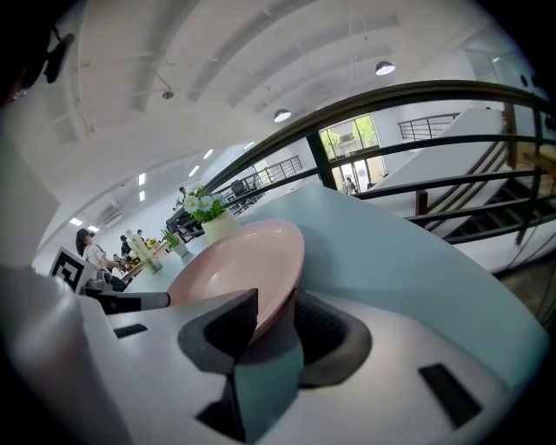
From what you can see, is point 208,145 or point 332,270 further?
point 208,145

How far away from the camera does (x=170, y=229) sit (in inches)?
134.94

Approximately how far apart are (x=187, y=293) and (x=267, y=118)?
658.8 cm

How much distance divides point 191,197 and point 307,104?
6436 mm

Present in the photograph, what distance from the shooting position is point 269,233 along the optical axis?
0.20 meters

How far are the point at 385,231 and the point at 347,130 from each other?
290.52 inches

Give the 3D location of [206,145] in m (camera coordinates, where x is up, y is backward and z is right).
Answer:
(2.100, -2.896, -1.867)

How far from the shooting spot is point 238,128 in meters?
3.68

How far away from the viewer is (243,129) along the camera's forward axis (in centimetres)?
386.0

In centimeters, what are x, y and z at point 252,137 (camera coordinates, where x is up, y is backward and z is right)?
(315.6, -417.3, -90.1)

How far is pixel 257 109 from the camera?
4.04 meters

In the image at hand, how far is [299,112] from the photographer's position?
4.62 m

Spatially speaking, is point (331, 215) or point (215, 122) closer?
point (331, 215)

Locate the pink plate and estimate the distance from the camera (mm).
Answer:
(235, 262), 206 mm

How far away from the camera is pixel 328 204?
281 millimetres

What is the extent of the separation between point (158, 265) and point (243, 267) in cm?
55.0

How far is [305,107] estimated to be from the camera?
14.213ft

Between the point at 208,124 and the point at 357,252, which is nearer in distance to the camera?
the point at 357,252
